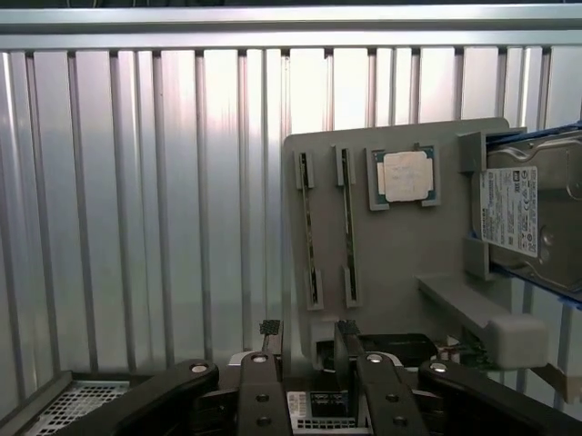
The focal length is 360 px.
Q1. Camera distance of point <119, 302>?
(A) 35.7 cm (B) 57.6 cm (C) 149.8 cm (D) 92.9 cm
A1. A

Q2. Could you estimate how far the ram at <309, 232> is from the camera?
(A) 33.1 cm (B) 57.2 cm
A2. A

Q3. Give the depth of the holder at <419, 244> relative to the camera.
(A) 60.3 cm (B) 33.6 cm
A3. B

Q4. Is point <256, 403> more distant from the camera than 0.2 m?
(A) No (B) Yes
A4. A

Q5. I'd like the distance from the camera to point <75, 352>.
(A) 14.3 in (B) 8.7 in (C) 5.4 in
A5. A

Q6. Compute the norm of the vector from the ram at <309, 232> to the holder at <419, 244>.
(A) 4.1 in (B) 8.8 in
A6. A

